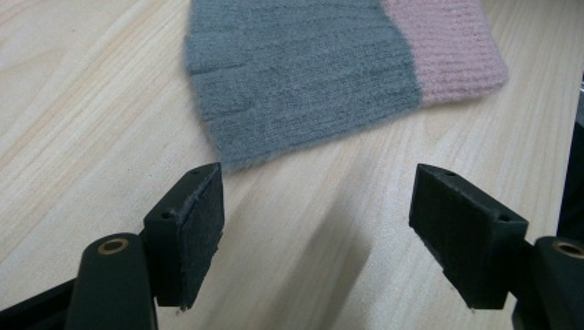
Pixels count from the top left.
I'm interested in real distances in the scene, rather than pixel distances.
**Question:** Tell me how far it is between the spot at pixel (263, 228) and the spot at pixel (474, 76).
**Answer:** 132 millimetres

**Question:** Which is nearer to us in this shot, the spot at pixel (263, 228) or the spot at pixel (420, 101)?
**Answer:** the spot at pixel (263, 228)

**Question:** The spot at pixel (474, 76) — depth?
**Answer:** 153 millimetres

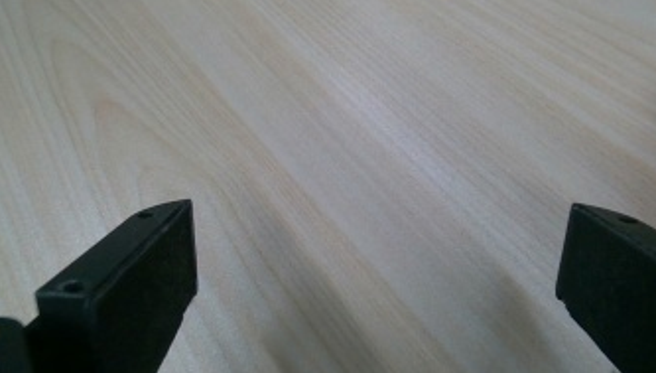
**Question:** Tell me how far it is between the spot at pixel (162, 233) and the spot at pixel (615, 310).
**Answer:** 80 millimetres

**Question:** Which is nearer to us in this shot, the spot at pixel (615, 310) or the spot at pixel (495, 158)?
**Answer:** the spot at pixel (615, 310)

**Question:** The spot at pixel (572, 70) — depth?
**Answer:** 141 millimetres

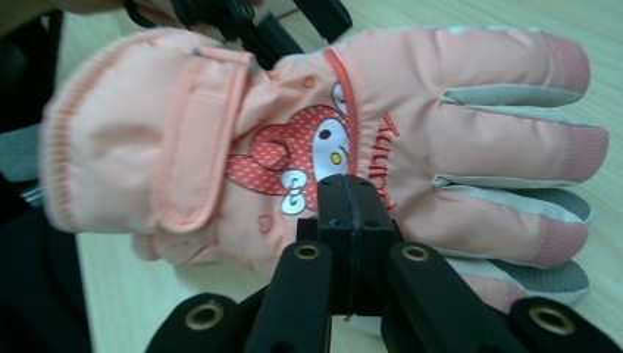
**Question:** Tell me how far it is between the spot at pixel (614, 172) and the spot at pixel (478, 86).
**Answer:** 131 millimetres

**Question:** Which is nearer to us in this shot, the spot at pixel (375, 256) or the spot at pixel (614, 172)?
**Answer:** the spot at pixel (375, 256)

**Question:** The spot at pixel (337, 271) — depth?
**Answer:** 75 millimetres

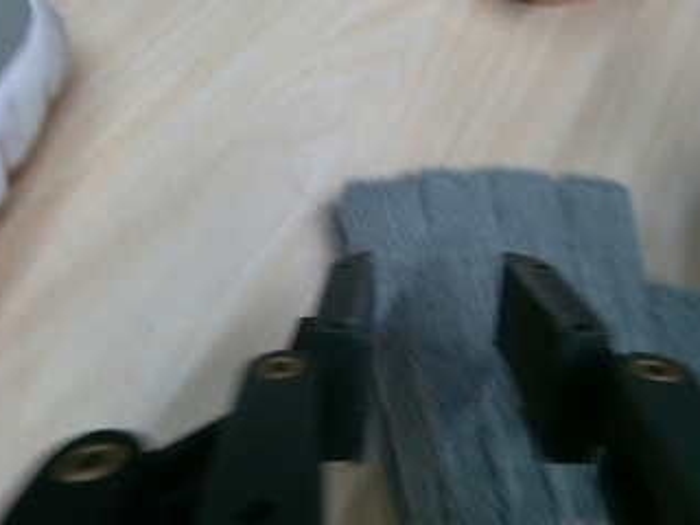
**Question:** Tell me how far it is between the spot at pixel (460, 324) and the spot at pixel (467, 31).
**Answer:** 132 millimetres

**Question:** The spot at pixel (467, 31) — depth?
**Answer:** 190 millimetres

